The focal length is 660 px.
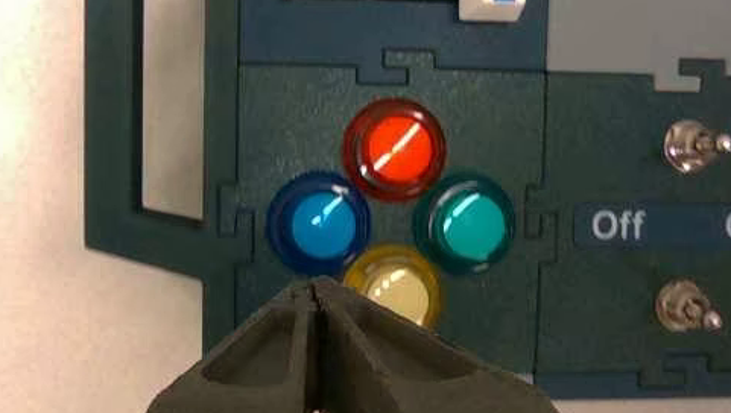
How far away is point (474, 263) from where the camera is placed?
214 mm

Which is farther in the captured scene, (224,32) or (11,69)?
(11,69)

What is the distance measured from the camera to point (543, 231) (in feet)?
0.74

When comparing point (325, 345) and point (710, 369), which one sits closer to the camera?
point (325, 345)

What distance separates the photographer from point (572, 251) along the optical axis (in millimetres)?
228

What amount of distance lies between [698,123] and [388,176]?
107 millimetres

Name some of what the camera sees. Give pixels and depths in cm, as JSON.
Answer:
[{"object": "red button", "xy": [394, 149], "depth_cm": 20.4}, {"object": "blue button", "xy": [318, 223], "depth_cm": 20.0}]

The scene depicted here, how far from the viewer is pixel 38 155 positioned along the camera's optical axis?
26.6 centimetres

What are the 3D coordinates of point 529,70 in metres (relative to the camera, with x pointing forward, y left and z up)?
(0.220, -0.052, 0.044)

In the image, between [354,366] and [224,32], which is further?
[224,32]

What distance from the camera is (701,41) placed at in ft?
0.76

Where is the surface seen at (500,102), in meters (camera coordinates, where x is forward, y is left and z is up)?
(0.218, -0.042, 0.033)

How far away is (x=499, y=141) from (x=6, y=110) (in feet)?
0.66

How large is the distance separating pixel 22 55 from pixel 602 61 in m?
0.23

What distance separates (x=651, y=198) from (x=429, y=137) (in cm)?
8.1

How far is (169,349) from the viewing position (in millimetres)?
285

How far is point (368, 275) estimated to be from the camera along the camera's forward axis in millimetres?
208

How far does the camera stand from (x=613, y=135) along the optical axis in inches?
8.97
